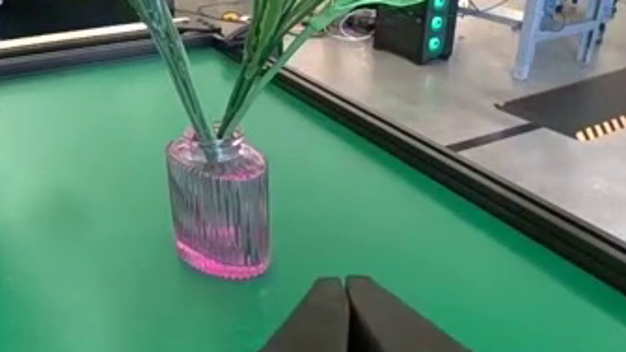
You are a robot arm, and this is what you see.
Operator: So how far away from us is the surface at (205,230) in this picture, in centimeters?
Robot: 34.0 centimeters
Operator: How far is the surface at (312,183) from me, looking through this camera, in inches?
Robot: 17.7 inches
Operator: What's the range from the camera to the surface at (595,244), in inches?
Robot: 14.4 inches
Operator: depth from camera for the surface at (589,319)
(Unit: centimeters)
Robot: 32.0 centimeters
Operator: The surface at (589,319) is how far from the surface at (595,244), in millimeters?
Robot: 61 millimeters
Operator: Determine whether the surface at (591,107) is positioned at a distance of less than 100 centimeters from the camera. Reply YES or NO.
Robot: NO
